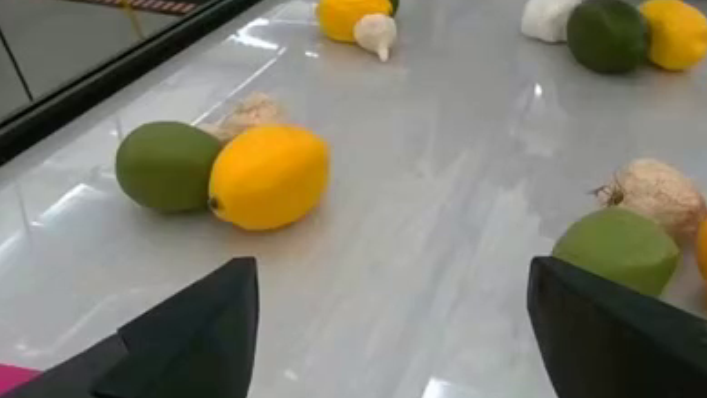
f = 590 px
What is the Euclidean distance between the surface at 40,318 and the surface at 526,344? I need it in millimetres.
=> 215 mm
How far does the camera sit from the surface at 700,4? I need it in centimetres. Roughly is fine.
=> 59 cm
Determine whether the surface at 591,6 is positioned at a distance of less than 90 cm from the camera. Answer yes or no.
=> yes
